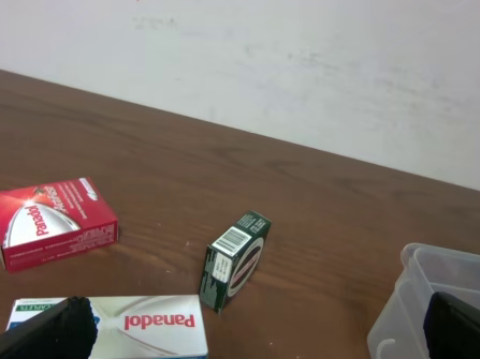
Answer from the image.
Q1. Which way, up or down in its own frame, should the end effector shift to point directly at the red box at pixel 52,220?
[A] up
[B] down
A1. B

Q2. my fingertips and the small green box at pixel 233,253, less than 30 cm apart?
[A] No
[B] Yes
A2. B

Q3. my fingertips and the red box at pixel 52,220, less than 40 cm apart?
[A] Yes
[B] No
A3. A

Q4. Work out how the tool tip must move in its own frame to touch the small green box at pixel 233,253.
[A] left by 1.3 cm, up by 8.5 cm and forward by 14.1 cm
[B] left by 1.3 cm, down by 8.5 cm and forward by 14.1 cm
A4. B

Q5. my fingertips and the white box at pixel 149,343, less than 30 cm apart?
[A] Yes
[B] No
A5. A

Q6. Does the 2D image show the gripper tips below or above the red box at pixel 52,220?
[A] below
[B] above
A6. A

